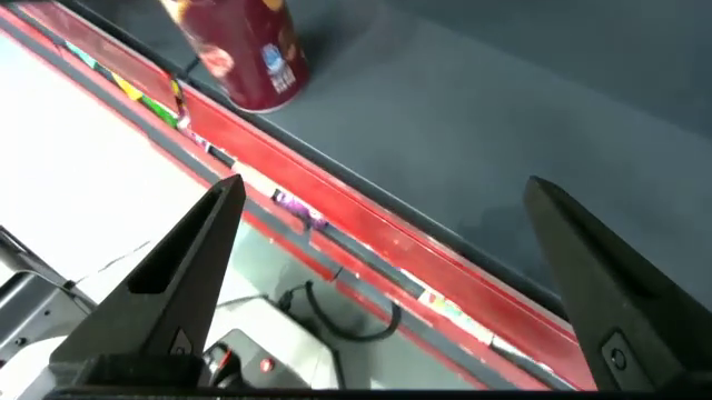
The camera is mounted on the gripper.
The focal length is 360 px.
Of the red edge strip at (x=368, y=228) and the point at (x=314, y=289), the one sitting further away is the point at (x=314, y=289).
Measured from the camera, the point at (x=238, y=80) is 233 millimeters away.
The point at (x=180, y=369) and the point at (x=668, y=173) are 263 millimeters apart.
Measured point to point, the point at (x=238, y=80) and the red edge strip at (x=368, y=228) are 126 millimeters apart.
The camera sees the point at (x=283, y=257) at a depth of 1120 millimeters.
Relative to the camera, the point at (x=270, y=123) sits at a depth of 259 millimeters.
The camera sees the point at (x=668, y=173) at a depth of 213 millimeters.
